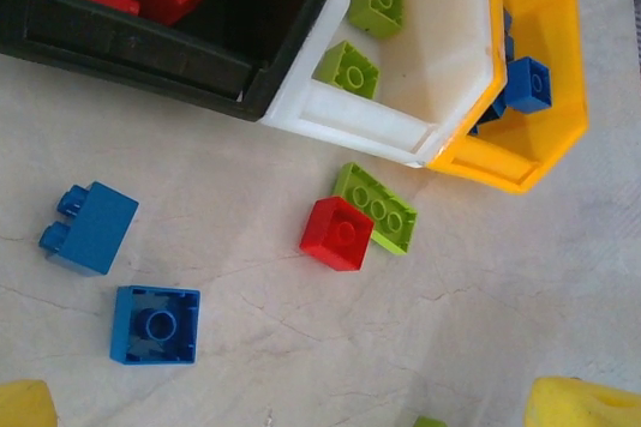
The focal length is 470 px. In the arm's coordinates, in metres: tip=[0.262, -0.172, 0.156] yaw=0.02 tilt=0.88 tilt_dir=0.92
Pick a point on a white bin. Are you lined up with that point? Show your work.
White bin: pixel (442, 55)
Where the gripper would land if lowered vertically: (92, 357)
Gap right in the image ≈ 0.173 m
Gap up in the image ≈ 0.172 m
Image right, in the arm's axes = (cos(yaw), sin(yaw)) = (cos(0.02), sin(0.02)) = (1.000, 0.020)
Image up, in the arm's axes = (-sin(yaw), cos(yaw)) = (-0.020, 1.000)
Move = gap right * image right + gap up * image up = 0.173 * (1.000, 0.020) + 0.172 * (-0.020, 1.000) = (0.170, 0.175) m
Target = tip + move = (0.262, -0.172) + (0.170, 0.175) = (0.432, 0.003) m
Distance to move = sqrt(0.170^2 + 0.175^2) = 0.244 m
Lined up (within 0.02 m)? 0.244 >= 0.02, so no
